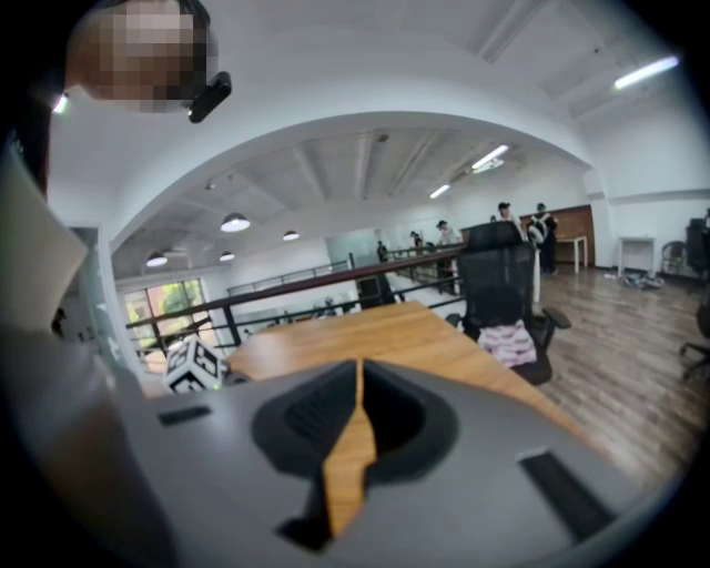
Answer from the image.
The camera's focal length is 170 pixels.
Tell me the distance between the camera and the spot at 247,287. Give it in meters. Digits only. 6.00
How far back from the lens is the spot at 293,343 (meters)? Digits only. 0.68
dist the spot at 293,343 to the spot at 221,194 (meters)? Digits only. 4.89
How far does the camera sit from the spot at 233,175 (meters)? Digits only. 2.84
